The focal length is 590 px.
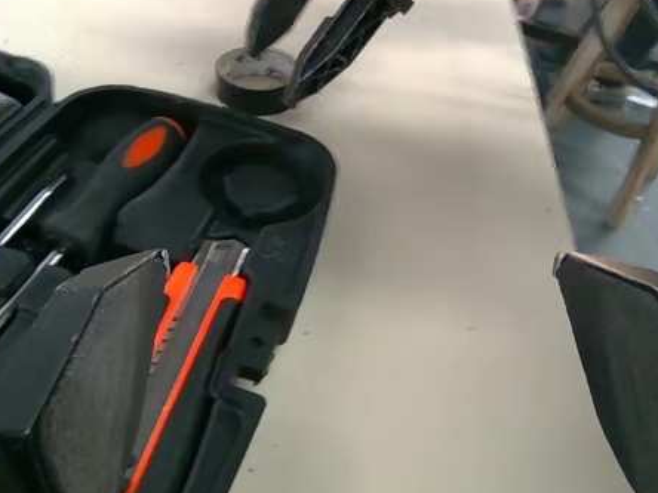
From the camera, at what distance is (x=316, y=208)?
255mm

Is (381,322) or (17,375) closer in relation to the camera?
(17,375)

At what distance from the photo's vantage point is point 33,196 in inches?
9.69

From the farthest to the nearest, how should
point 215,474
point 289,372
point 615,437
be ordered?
point 289,372
point 215,474
point 615,437

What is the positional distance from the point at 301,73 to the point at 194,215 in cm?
10.5

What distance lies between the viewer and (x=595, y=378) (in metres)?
0.09

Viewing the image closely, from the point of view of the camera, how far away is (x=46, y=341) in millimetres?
68

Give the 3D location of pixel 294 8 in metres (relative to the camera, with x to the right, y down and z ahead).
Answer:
(-0.019, -0.127, 0.308)

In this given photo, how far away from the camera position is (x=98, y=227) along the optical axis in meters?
0.23

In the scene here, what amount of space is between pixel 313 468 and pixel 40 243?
137 mm

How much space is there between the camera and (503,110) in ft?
1.16

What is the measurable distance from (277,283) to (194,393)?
0.05m

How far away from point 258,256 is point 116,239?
58 mm

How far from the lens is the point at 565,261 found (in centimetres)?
10.4

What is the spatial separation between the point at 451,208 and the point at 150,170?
0.469ft

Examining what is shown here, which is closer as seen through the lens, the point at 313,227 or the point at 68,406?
the point at 68,406

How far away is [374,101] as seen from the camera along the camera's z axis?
13.31 inches

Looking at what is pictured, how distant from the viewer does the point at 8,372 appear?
6.3 cm

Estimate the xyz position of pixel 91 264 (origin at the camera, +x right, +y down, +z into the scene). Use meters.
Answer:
(-0.093, 0.007, 0.226)

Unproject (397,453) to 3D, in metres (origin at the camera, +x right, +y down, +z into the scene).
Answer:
(0.024, 0.071, 0.202)

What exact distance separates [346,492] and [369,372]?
4.7 cm

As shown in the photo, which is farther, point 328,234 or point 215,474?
point 328,234

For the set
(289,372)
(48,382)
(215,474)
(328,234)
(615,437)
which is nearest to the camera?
(48,382)
